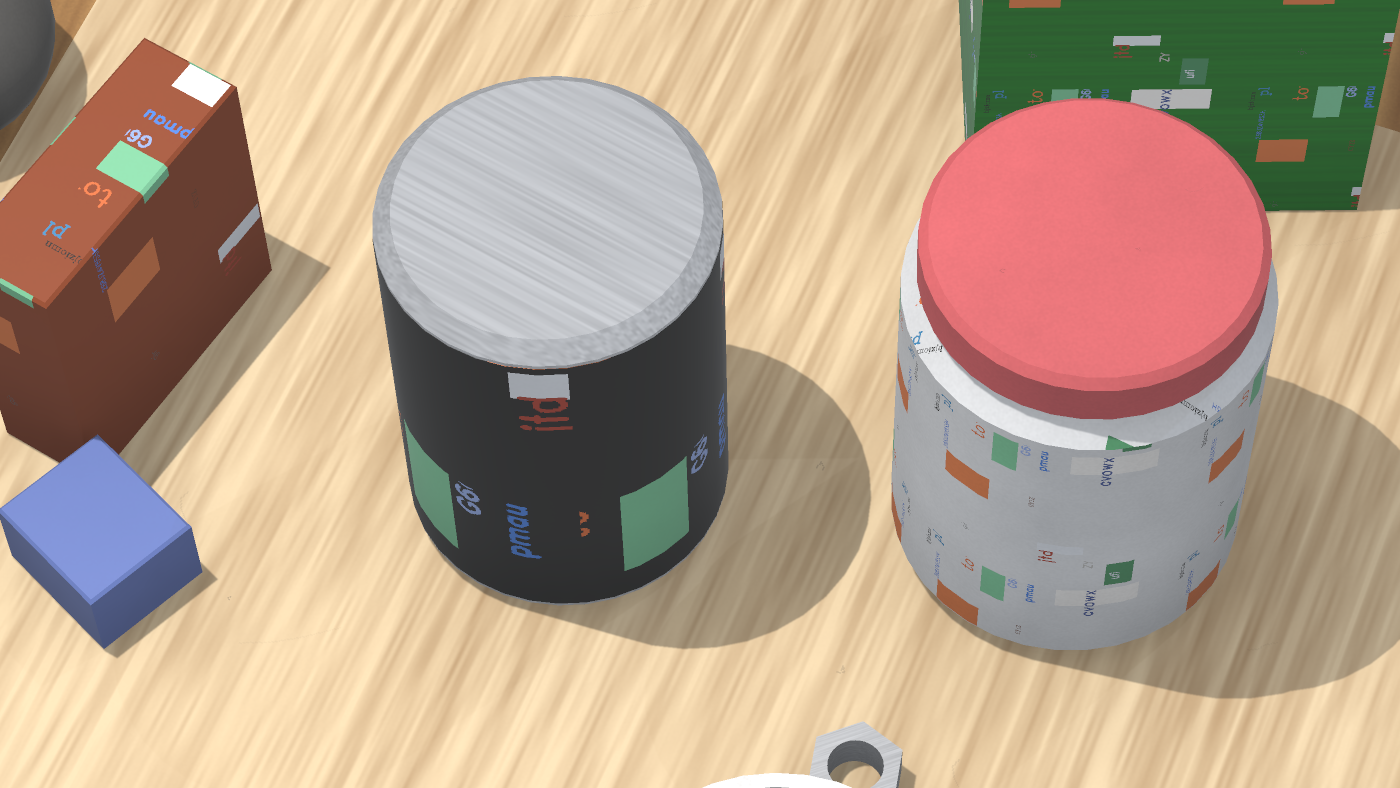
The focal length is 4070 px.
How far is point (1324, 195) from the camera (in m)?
0.977
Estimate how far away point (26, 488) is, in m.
0.923
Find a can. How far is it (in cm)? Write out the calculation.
Pixel: (557, 336)
Endpoints: (388, 344), (725, 336)
Apparent span = √((725 − 388)² + (344 − 336)²) = 337 px
Actual span ≈ 7.2 cm
Distance from the camera = focal length × actual span ÷ apparent span = 4070 × 7.2 ÷ 337 = 87.0 cm
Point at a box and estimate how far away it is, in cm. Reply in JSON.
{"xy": [125, 253], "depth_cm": 90.5}
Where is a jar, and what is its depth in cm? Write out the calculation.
Pixel: (1080, 372)
Endpoints: (897, 348), (1260, 400)
Apparent span = √((1260 − 897)² + (400 − 348)²) = 367 px
Actual span ≈ 7.7 cm
Distance from the camera = focal length × actual span ÷ apparent span = 4070 × 7.7 ÷ 367 = 85.4 cm
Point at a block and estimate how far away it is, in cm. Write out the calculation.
Pixel: (100, 541)
Endpoints: (39, 478), (161, 602)
Apparent span = √((161 − 39)² + (602 − 478)²) = 174 px
Actual span ≈ 3.9 cm
Distance from the camera = focal length × actual span ÷ apparent span = 4070 × 3.9 ÷ 174 = 91.2 cm
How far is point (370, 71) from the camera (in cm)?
101.0
